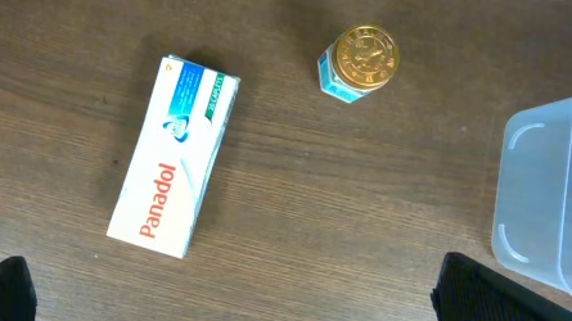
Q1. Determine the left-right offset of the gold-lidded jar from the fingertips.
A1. Right: 7.3cm

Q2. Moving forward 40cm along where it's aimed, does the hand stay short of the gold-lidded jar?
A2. No

